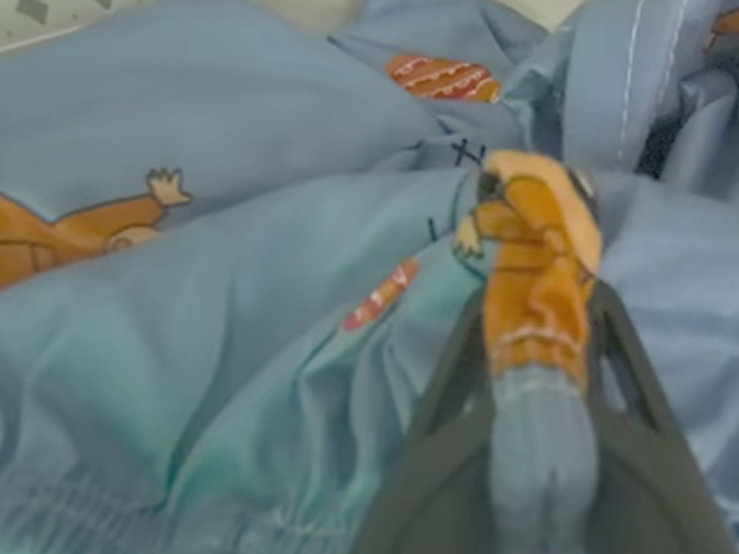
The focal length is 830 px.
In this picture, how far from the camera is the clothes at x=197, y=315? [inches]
Approx. 5.3 in
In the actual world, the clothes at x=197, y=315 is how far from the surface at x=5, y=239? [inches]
Approx. 1.7 in
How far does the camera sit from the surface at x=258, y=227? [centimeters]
Approx. 13.7 cm
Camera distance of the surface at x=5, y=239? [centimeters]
Approx. 15.5 cm
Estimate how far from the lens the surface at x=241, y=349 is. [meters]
Approx. 0.133 m
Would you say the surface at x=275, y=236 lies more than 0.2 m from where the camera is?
No
